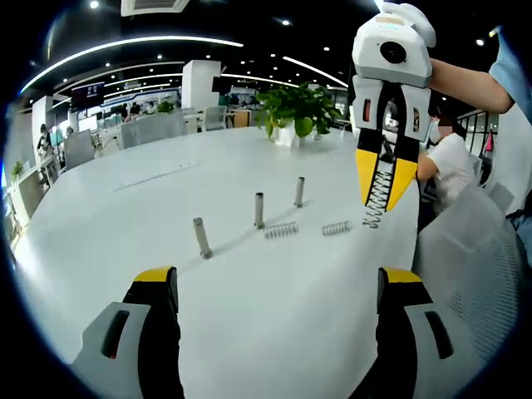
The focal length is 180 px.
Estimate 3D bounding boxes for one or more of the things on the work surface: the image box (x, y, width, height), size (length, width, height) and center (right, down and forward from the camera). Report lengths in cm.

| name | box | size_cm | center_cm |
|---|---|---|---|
| metal cylindrical pin | [193, 218, 20, 41] | [1.3, 0.6, 5.8] | [-7.6, 5.0, 19.9] |

